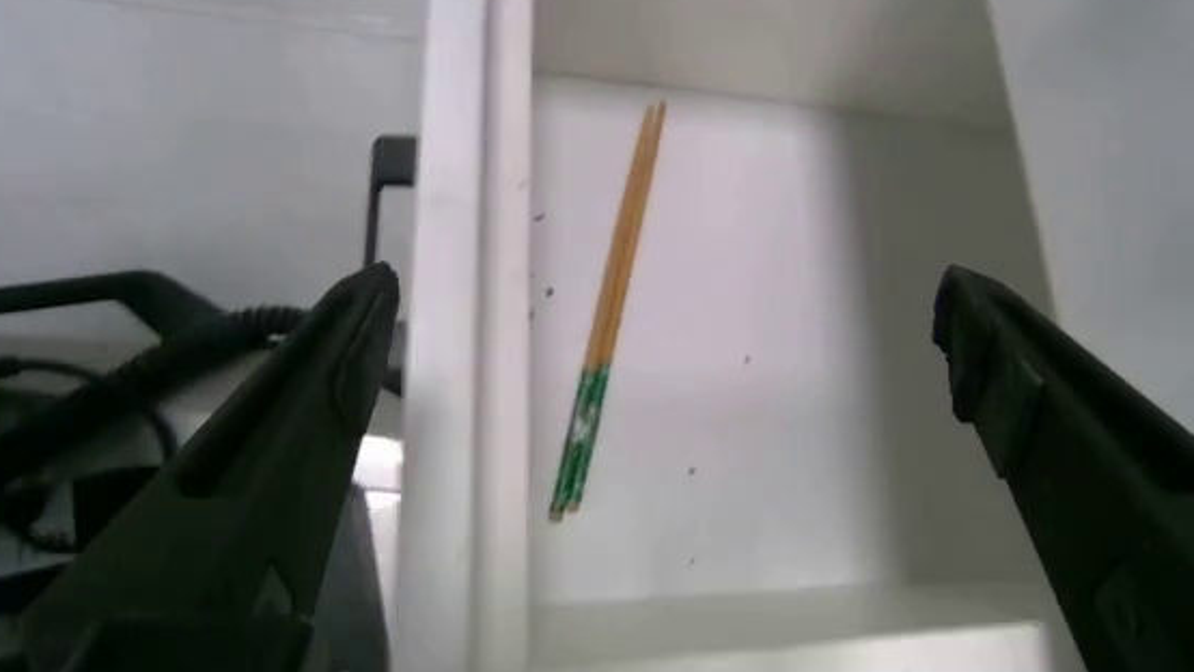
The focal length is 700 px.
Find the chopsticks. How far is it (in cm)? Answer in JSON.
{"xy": [608, 315], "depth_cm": 36.3}
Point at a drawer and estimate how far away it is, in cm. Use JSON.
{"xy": [475, 240], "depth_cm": 19.5}
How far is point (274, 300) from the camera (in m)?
0.696
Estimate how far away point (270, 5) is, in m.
0.775
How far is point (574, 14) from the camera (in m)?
0.347
